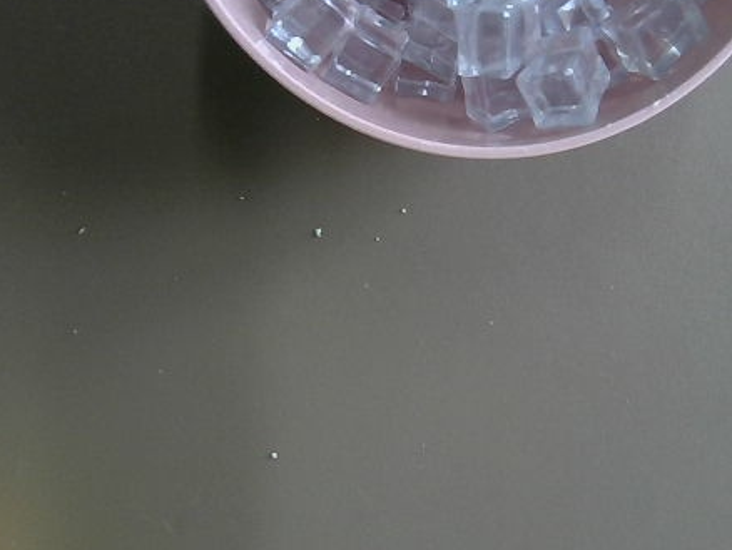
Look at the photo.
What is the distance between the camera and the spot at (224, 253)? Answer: ~13.2 in.
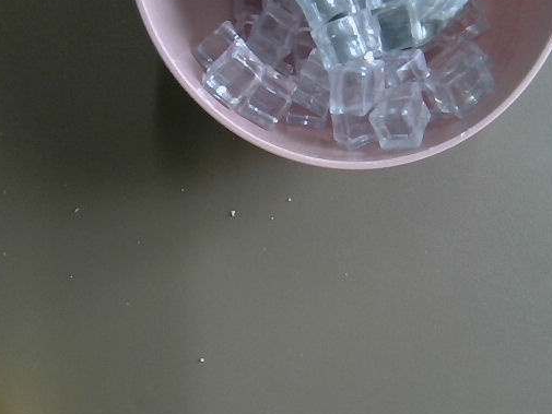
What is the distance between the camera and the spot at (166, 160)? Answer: ~12.9 in.
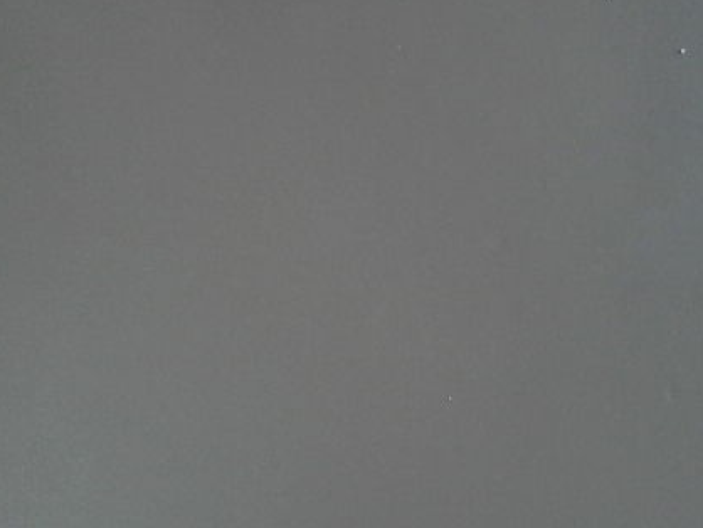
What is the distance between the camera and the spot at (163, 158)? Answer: ~14.1 in.
